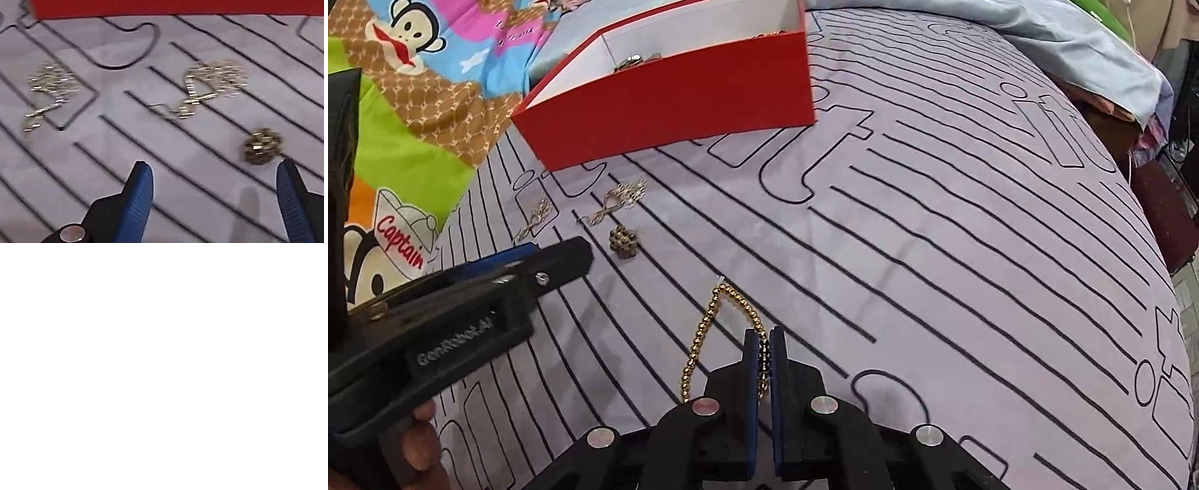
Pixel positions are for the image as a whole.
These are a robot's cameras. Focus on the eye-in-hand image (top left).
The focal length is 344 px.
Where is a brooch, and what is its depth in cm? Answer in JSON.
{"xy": [260, 146], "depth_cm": 15.1}
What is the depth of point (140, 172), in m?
0.112
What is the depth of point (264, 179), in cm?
15.3
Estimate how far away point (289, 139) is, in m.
0.167
